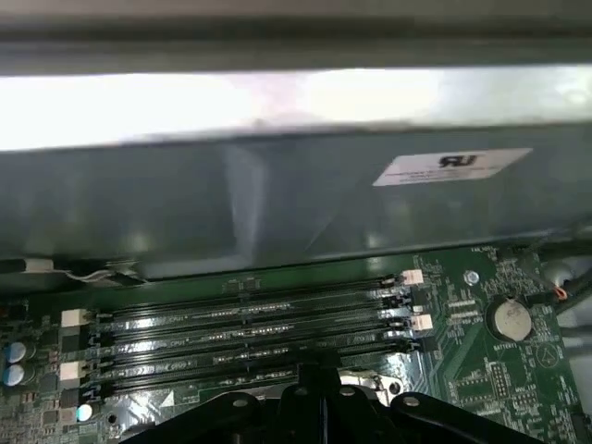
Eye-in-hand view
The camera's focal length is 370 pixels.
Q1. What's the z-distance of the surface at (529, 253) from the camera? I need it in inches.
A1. 7.9 in.

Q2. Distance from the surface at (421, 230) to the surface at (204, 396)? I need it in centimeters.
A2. 11.7 cm.

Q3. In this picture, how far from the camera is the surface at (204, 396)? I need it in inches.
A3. 6.3 in.

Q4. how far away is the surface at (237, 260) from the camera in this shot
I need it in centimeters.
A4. 15.5 cm.

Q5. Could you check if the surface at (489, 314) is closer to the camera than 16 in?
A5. Yep.

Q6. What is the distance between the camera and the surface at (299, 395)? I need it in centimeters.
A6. 11.0 cm.

